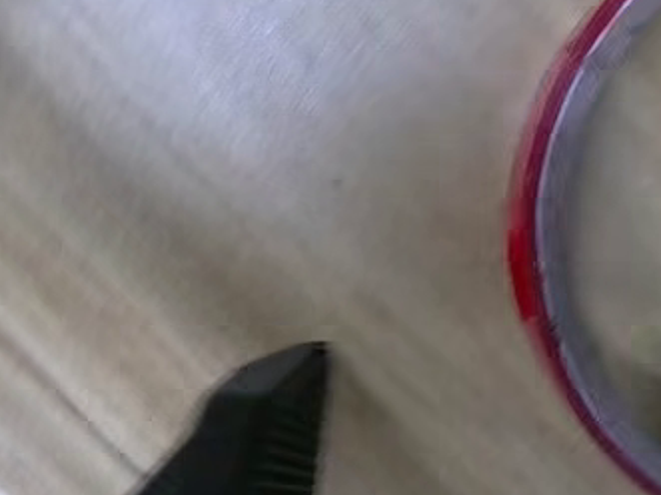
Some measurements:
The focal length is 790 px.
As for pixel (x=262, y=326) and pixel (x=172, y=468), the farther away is pixel (x=262, y=326).
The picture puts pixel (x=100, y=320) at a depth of 111 mm.
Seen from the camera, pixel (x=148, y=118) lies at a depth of 107 mm.
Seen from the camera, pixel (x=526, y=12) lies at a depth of 104 mm.
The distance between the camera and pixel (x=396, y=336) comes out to 107 mm.
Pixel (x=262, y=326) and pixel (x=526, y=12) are 55 mm apart.
